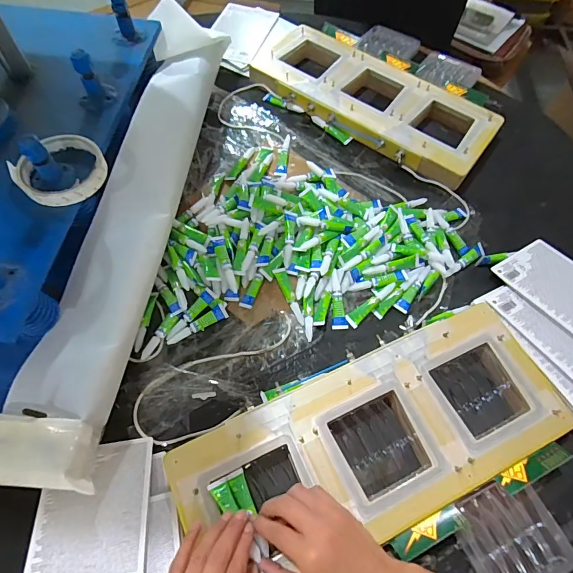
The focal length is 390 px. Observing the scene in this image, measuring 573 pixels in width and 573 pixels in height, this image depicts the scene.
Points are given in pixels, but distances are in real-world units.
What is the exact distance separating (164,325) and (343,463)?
0.271m

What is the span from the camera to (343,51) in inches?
28.73

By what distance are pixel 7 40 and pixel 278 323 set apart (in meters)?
0.474

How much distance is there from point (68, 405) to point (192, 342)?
0.513 feet

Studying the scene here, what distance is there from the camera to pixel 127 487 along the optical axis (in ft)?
1.352

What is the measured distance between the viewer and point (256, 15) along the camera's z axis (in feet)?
2.664

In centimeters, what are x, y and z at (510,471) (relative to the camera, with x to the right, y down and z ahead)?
(23.4, 19.3, 41.1)

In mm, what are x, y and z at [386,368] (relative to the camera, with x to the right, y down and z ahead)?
(117, 96, 459)

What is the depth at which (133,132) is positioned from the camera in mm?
497

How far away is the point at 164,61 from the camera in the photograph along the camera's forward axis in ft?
1.967

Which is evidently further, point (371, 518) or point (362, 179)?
point (362, 179)

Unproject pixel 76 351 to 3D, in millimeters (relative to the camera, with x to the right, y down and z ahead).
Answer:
(-219, 67, 410)

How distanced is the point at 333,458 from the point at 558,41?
8.389 feet

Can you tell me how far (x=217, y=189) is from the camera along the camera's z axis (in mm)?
597

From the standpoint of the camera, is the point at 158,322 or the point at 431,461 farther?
the point at 158,322

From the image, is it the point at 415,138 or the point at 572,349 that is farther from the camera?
the point at 415,138

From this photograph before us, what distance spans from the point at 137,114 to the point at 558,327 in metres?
0.600

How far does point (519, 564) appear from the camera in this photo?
1.316 feet

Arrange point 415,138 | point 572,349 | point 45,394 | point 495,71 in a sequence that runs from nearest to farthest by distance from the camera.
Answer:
1. point 45,394
2. point 572,349
3. point 415,138
4. point 495,71

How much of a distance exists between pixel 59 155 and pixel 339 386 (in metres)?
0.411

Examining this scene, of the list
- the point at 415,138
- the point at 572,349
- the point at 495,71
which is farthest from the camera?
the point at 495,71

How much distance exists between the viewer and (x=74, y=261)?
446 mm

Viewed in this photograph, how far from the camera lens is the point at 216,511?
387mm
